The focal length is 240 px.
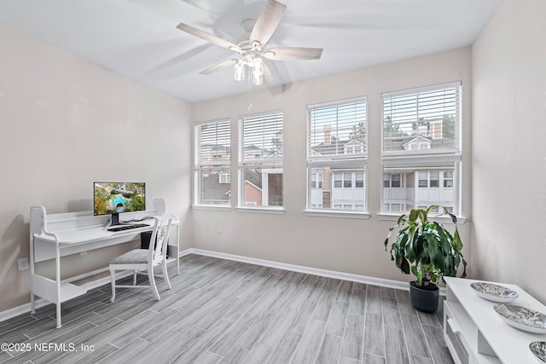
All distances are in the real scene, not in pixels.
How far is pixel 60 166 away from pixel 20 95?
0.75 metres

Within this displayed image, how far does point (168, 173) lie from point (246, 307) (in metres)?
2.49

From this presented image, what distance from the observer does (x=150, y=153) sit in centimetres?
360

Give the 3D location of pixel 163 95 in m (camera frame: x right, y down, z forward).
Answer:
(-1.75, -1.39, 3.79)

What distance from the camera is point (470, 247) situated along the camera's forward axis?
2.54m

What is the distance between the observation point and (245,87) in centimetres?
360

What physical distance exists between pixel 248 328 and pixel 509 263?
2109 millimetres

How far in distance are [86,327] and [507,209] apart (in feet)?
11.7

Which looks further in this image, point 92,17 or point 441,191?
point 441,191

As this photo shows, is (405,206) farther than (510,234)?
Yes

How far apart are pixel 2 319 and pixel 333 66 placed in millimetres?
4272

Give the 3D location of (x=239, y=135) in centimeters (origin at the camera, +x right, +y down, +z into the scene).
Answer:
(-55, -77, 390)

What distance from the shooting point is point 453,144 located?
264cm

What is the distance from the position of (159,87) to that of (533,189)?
4.24 meters

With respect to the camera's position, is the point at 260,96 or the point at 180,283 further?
the point at 260,96

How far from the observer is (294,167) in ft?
11.3

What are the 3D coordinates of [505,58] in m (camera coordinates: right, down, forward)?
(1.80, -0.96, 1.84)

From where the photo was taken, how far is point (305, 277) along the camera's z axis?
3182 millimetres

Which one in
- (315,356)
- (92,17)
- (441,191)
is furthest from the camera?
(441,191)

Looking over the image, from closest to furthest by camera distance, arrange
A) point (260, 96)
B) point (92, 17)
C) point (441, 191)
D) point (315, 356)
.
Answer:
point (315, 356)
point (92, 17)
point (441, 191)
point (260, 96)

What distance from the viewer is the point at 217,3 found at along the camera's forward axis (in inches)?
75.8

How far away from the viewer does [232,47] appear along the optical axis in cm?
200

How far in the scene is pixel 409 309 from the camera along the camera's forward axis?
2348 millimetres
